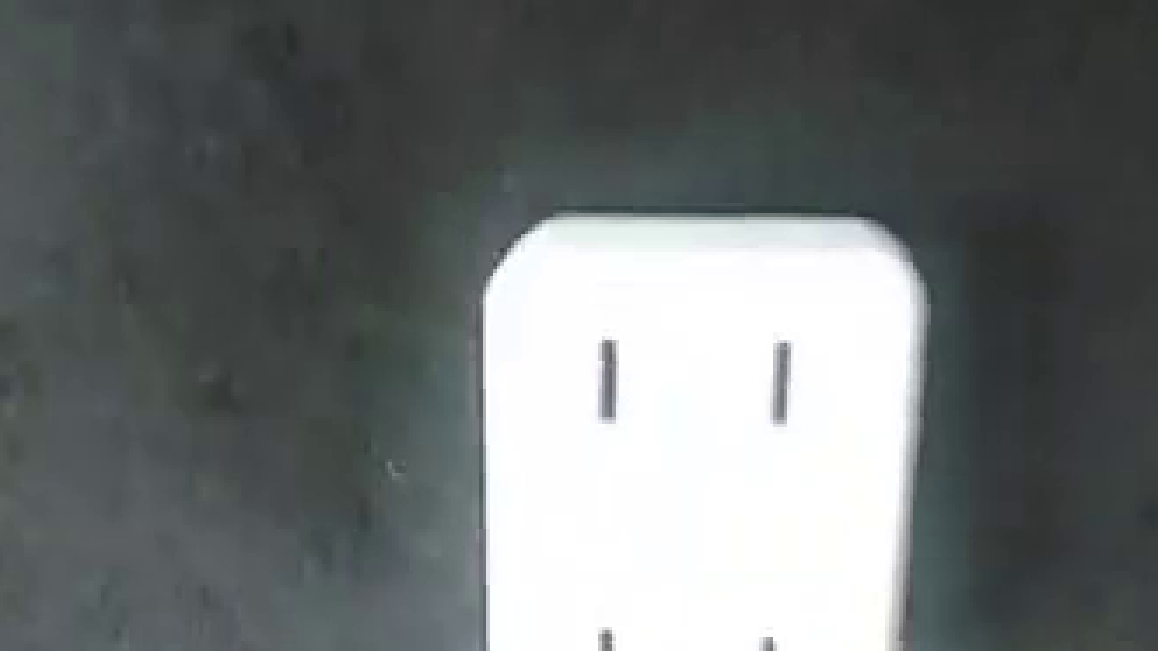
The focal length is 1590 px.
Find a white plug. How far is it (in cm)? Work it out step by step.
Position in the image: (694, 376)
Edge pixels: (488, 568), (900, 568)
Size in the image = 900 - 488 = 412 px
Real size ~ 2.9 cm
Distance from the camera = focal length * real size / size in the image = 1590 * 2.9 / 412 = 11.2 cm
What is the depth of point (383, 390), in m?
0.135
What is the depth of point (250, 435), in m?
0.138
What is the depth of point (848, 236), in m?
0.106
